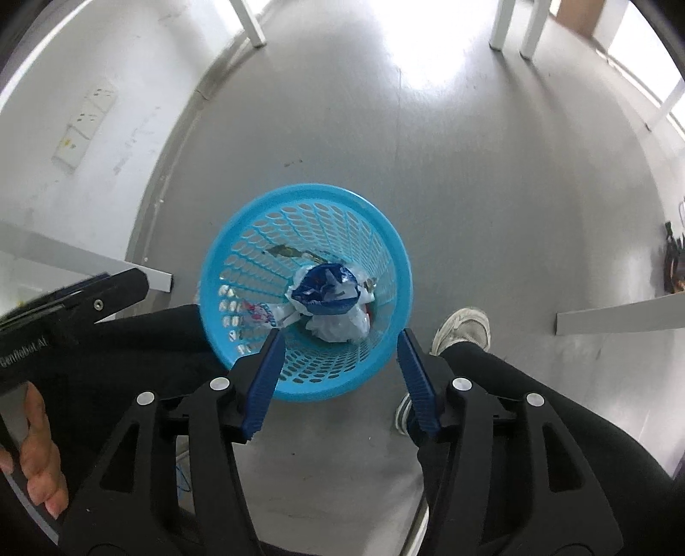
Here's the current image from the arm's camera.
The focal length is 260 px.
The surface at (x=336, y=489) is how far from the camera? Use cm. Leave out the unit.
45

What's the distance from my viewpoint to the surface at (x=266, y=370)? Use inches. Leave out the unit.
4

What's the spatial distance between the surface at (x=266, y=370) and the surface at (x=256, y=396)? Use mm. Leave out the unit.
15

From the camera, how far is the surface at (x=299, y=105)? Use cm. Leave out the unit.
67

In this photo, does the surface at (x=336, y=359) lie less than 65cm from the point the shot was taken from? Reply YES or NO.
YES

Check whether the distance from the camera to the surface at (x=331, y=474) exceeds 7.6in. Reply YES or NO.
YES

